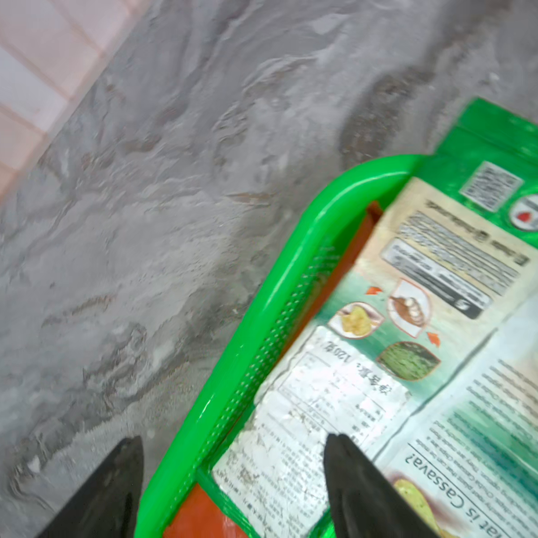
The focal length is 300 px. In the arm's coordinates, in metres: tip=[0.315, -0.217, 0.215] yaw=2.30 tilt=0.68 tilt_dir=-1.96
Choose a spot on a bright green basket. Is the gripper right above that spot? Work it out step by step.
Bright green basket: at (317, 243)
Going straight down, the gripper lands at: (292, 374)
Offset right in the image ≈ 0.022 m
Offset up in the image ≈ 0.081 m
Image right, in the arm's axes = (cos(yaw), sin(yaw)) = (cos(2.30), sin(2.30)) = (-0.666, 0.746)
Image up, in the arm's axes = (-sin(yaw), cos(yaw)) = (-0.746, -0.666)
Move = offset right × image right + offset up × image up = 0.022 × (-0.666, 0.746) + 0.081 × (-0.746, -0.666) = (-0.075, -0.038) m
Target = tip + move = (0.315, -0.217) + (-0.075, -0.038) = (0.240, -0.255) m
Length of the move = √((-0.075)² + (-0.038)²) = 0.084 m
Lined up (within 0.02 m)? 0.084 ≥ 0.02, so no
